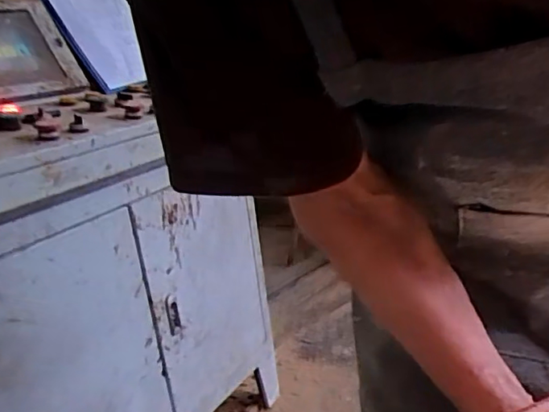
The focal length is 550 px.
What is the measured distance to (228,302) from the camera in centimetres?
127.7

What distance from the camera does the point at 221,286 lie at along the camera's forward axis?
1251 millimetres

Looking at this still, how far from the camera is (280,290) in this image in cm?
214.4

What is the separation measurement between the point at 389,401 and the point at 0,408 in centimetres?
59.9

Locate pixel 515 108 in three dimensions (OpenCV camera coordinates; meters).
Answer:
(0.120, -0.048, 0.280)

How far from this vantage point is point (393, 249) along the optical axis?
405mm

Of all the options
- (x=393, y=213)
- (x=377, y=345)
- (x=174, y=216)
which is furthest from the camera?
(x=174, y=216)

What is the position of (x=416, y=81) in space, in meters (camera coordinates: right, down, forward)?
(0.073, -0.063, 0.287)

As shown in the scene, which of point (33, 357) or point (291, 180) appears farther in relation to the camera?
point (33, 357)

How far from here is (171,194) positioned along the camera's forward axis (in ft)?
3.547

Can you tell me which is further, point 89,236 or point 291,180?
point 89,236

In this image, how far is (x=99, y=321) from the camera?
947 millimetres

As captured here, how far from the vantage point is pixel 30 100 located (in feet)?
3.397

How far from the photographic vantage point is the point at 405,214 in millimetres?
434

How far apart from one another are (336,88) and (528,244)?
0.826 feet

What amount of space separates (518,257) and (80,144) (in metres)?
0.652

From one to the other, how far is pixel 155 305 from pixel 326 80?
0.829 m

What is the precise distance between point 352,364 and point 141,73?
1027 millimetres

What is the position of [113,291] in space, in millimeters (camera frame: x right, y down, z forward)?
(-285, 152, 962)

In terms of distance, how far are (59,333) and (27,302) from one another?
0.096m

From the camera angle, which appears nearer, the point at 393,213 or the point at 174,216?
the point at 393,213

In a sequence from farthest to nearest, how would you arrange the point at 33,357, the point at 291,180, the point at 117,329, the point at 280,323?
1. the point at 280,323
2. the point at 117,329
3. the point at 33,357
4. the point at 291,180

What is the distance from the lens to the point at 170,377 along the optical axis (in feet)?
3.571
